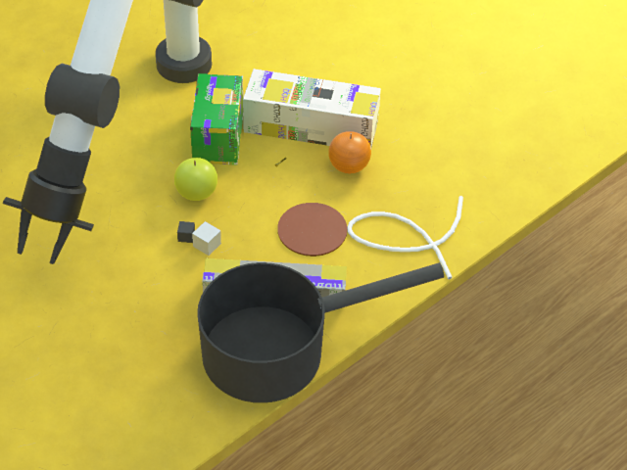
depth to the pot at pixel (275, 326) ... 1.95 meters
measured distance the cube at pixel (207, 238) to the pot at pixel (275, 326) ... 0.18 meters
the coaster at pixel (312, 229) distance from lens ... 2.07 meters
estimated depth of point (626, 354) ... 3.04 meters
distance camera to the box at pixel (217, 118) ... 2.12 meters
